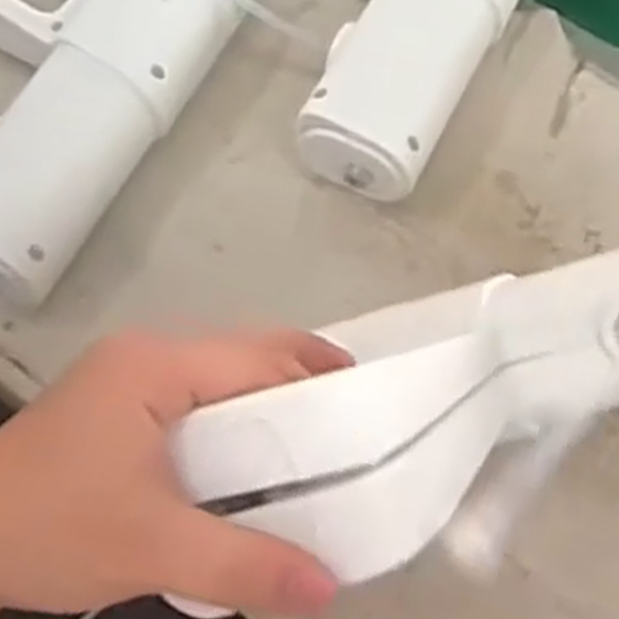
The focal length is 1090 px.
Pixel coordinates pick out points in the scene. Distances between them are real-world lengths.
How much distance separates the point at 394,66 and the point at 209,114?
10.4cm

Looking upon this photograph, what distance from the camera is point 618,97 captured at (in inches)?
22.52

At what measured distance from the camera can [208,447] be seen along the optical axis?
0.320 meters

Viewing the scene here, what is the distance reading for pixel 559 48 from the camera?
0.579m

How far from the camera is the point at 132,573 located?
32.5 cm

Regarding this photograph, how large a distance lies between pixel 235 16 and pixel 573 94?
0.601ft

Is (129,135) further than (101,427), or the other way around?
(129,135)

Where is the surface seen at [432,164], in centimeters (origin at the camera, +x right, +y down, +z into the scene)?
(6.3, -7.5, 55.4)

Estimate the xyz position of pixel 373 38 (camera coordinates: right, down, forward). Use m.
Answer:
(0.031, -0.133, 0.523)

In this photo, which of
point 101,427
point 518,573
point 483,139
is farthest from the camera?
point 483,139

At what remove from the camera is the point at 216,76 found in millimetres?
562

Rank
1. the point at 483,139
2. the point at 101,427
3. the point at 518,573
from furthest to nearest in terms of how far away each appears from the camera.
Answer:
1. the point at 483,139
2. the point at 518,573
3. the point at 101,427

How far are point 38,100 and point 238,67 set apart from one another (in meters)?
0.111

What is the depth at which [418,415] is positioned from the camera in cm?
34.4

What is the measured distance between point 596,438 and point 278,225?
0.594 feet

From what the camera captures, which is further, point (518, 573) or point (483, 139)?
point (483, 139)

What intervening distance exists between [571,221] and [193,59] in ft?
0.680

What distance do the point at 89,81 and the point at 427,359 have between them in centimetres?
24.2

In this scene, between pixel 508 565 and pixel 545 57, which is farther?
pixel 545 57

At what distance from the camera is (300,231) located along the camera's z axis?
1.782 feet

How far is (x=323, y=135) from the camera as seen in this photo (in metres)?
0.515

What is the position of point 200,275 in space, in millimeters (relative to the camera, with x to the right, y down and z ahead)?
(-54, -18, 535)

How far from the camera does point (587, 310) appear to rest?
400 mm
